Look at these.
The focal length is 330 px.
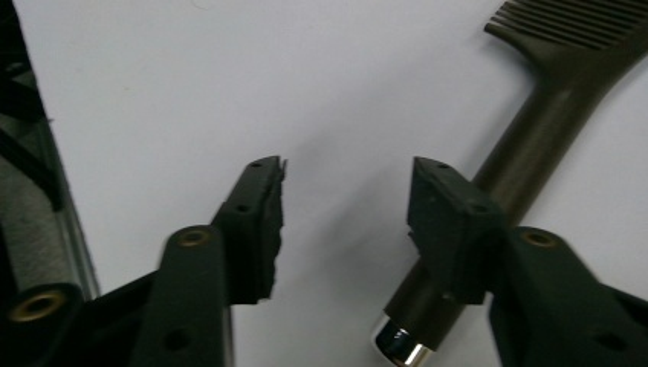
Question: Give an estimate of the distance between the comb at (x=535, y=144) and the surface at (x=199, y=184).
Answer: Looks like 128 millimetres.

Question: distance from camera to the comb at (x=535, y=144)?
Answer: I'd estimate 104 millimetres.

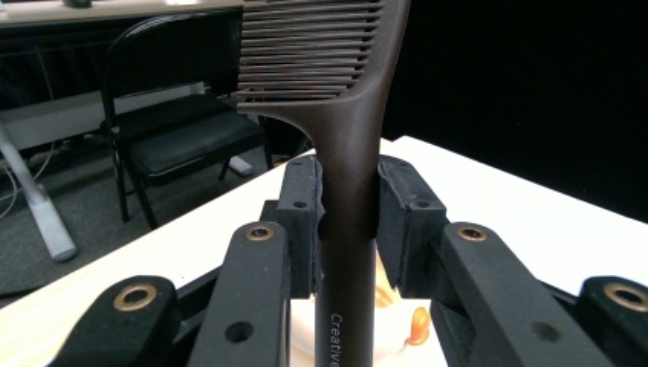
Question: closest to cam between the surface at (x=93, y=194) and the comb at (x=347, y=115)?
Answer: The closer one is the comb at (x=347, y=115).

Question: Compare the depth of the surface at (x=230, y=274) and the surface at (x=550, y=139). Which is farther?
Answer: The farther one is the surface at (x=550, y=139).

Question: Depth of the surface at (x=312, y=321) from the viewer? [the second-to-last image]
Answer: Around 120 millimetres.

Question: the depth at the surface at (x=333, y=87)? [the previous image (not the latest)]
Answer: Looks like 138 millimetres.

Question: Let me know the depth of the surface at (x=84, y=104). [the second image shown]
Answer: Roughly 1287 millimetres from the viewpoint.

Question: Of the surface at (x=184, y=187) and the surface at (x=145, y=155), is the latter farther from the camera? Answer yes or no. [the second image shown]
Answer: no

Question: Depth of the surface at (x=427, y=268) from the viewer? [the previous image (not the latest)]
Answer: Maybe 87 millimetres.

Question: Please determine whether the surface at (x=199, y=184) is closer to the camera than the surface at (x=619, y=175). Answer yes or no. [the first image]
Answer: no

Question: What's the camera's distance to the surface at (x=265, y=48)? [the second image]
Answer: Maybe 96 millimetres.

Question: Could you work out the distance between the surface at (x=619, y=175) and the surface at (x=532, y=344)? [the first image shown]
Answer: About 83 millimetres.

